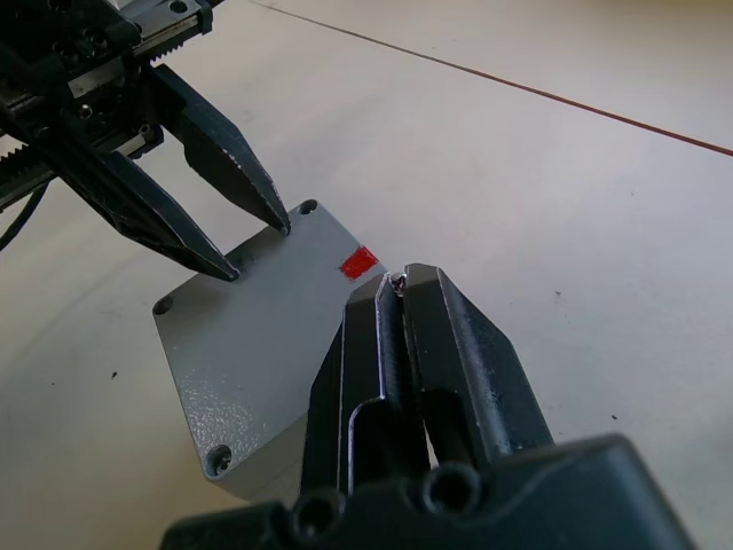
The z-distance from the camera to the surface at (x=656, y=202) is 190mm.
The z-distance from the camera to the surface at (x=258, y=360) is 125mm.
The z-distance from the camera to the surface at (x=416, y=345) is 71mm.
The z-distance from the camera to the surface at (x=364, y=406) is 64mm.
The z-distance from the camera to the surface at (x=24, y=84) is 123mm.
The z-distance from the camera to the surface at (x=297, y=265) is 142mm.
